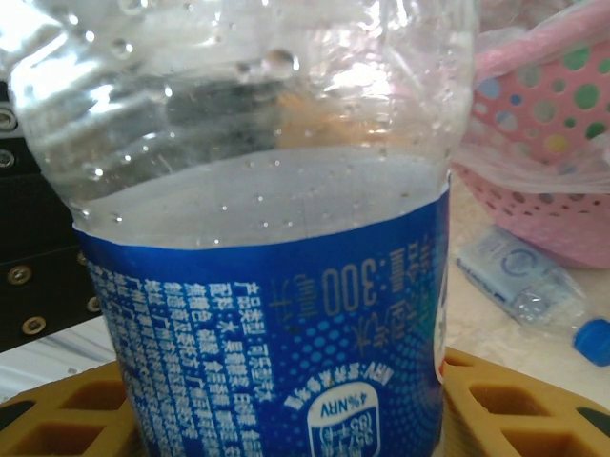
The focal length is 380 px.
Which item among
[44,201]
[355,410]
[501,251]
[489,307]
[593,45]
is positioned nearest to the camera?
[355,410]

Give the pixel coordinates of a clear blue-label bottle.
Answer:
(266, 315)

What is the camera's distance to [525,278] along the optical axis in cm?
31.6

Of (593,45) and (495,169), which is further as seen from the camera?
(495,169)

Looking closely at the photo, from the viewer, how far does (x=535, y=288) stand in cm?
30.8

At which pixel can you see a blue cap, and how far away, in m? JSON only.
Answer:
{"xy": [595, 342], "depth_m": 0.269}

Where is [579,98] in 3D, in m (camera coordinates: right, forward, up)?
(0.147, 0.198, 0.068)

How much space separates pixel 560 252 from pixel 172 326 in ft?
1.236

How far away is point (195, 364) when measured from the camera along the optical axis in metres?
0.047

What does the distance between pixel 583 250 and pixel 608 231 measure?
3.5 centimetres

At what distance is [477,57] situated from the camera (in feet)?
0.626

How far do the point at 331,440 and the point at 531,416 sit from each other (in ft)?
0.113

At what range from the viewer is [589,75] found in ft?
0.608

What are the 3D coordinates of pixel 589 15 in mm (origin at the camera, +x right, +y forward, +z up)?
(124, 161, 91)

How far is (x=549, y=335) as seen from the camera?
0.327 m

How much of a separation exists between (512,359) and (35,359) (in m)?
0.497

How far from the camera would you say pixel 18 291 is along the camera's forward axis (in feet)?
0.334

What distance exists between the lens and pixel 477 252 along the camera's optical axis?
0.361 meters

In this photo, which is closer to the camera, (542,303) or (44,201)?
(44,201)
